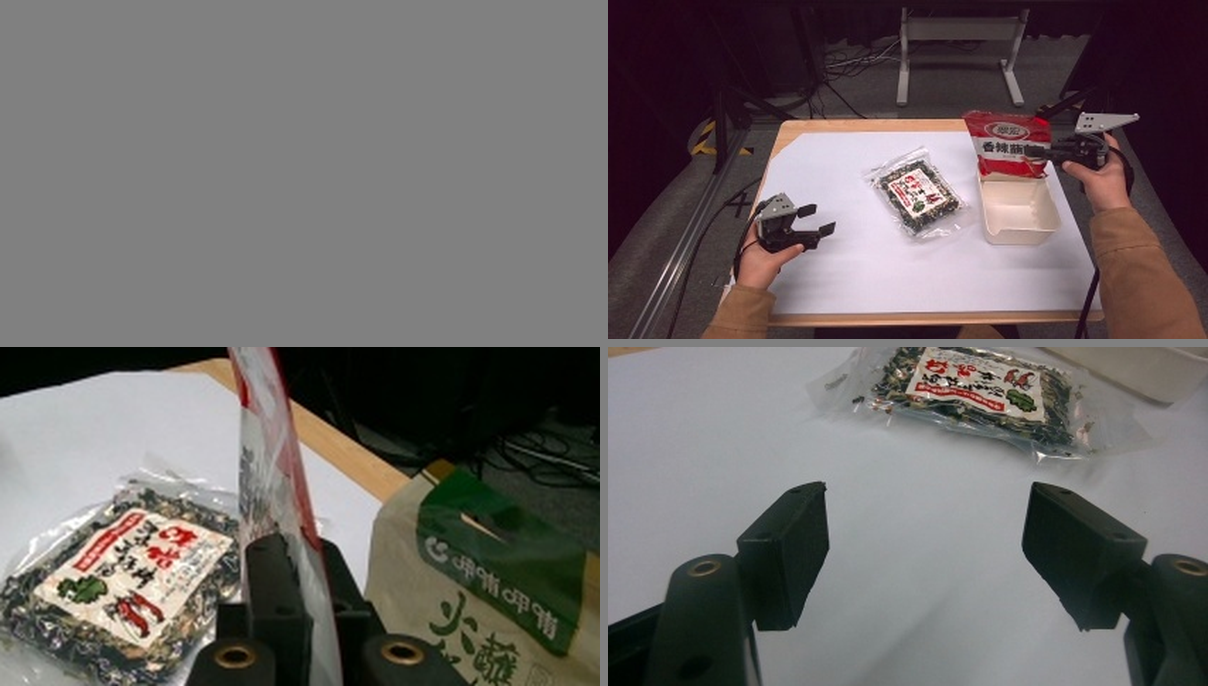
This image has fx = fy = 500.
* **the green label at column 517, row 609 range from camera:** 18 cm.
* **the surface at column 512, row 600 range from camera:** 18 cm.
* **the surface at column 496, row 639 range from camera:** 20 cm.
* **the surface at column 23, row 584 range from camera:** 33 cm.
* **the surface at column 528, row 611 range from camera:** 18 cm.
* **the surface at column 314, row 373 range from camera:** 168 cm.
